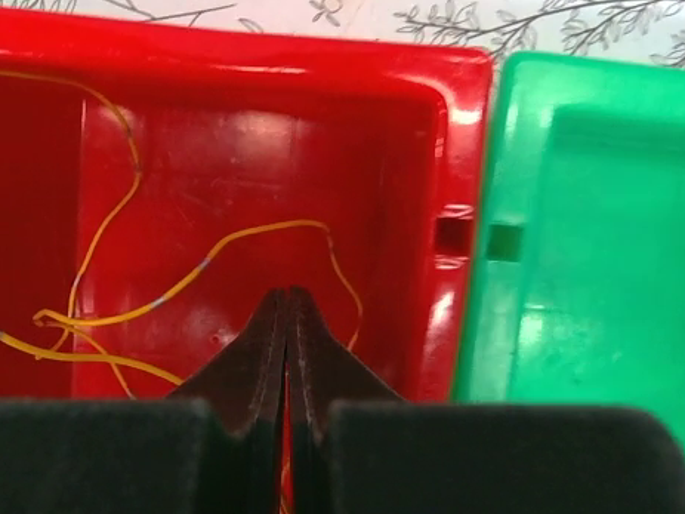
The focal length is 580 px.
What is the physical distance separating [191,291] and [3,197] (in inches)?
2.73

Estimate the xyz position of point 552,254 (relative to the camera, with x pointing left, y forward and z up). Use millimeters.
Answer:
(-67, 193, 1)

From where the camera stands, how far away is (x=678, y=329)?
0.199 meters

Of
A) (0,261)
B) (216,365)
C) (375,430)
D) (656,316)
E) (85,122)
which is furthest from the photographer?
(656,316)

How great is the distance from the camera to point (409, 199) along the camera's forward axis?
5.02 inches

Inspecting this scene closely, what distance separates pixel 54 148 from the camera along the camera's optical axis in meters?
0.162

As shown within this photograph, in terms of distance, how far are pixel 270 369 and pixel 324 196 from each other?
0.102 meters

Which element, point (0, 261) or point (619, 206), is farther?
point (619, 206)

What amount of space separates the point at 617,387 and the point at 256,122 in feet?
0.486

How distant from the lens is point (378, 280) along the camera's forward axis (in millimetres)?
175

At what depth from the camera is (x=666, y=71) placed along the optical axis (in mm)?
107

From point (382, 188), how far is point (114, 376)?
11.1 centimetres

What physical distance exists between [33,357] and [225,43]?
11.7cm

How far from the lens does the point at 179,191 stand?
18.6 centimetres

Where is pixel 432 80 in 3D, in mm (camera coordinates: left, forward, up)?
(-16, 107, 32)

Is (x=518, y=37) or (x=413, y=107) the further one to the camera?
(x=518, y=37)

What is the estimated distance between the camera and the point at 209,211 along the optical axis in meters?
0.188

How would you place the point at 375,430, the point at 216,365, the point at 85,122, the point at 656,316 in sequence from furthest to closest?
the point at 656,316, the point at 85,122, the point at 216,365, the point at 375,430

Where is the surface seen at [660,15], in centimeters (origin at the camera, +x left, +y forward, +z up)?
(-9.7, 18.1, 7.4)

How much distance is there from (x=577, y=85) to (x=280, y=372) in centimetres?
7.3

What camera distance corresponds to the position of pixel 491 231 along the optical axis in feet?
0.368

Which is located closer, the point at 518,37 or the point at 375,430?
the point at 375,430

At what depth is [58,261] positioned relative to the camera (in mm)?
176
